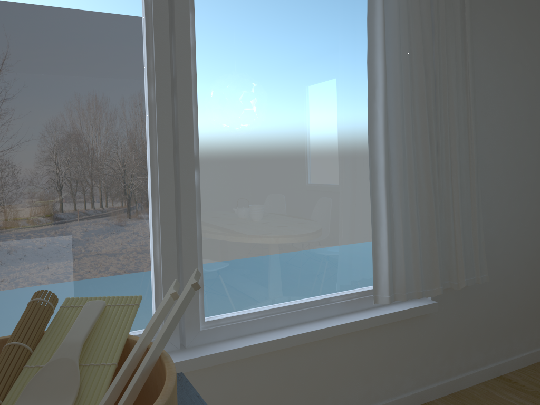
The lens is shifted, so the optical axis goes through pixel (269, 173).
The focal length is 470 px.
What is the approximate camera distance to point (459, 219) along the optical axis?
2.47 meters

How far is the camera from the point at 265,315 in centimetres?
215

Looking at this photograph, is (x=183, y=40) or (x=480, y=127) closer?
(x=183, y=40)

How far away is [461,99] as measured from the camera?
2.54 meters

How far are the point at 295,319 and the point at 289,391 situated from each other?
311 mm

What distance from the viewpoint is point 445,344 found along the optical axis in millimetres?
2583

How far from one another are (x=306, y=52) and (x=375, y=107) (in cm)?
43

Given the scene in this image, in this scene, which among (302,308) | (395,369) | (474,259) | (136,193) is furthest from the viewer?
(474,259)

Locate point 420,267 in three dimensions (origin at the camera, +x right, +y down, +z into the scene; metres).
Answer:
(0.75, 0.47, 2.31)

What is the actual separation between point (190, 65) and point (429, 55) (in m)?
1.23

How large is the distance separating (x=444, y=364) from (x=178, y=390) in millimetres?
2245

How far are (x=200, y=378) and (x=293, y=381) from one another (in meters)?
0.46

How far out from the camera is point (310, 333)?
2113 millimetres

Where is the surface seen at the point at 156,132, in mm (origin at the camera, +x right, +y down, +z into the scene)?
(-463, -167, 1903)

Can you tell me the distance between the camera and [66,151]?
1.77 m

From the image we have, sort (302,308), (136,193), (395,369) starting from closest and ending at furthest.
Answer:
(136,193), (302,308), (395,369)

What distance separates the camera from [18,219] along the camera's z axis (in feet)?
5.56

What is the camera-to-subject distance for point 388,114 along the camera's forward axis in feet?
7.66

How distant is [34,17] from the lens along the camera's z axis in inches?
67.4

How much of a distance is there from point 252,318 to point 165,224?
23.8 inches

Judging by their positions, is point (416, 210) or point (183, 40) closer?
point (183, 40)

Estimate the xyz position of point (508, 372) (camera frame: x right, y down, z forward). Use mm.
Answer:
(1444, 1207, 2823)

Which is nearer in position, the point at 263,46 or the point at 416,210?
the point at 263,46
